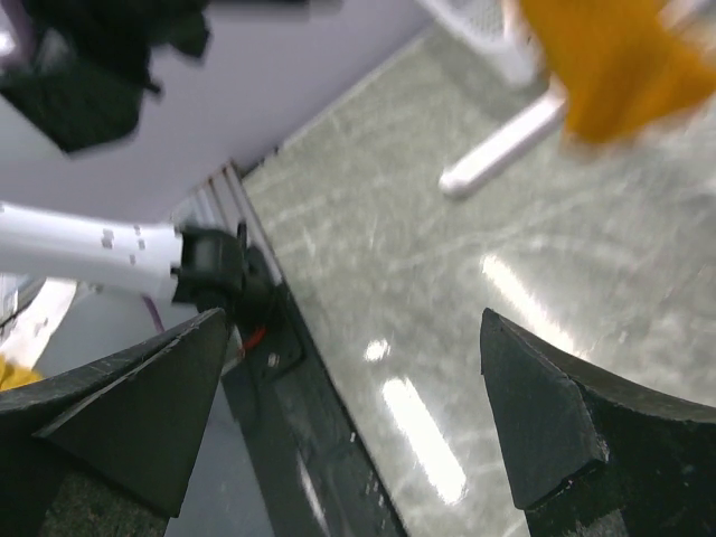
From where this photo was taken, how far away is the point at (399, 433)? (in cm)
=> 43.0 cm
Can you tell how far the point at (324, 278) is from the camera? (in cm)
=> 55.3 cm
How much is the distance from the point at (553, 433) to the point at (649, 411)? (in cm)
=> 2.5 cm
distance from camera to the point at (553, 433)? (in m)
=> 0.089 m
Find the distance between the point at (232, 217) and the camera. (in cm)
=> 67.6 cm
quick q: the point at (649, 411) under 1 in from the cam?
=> no
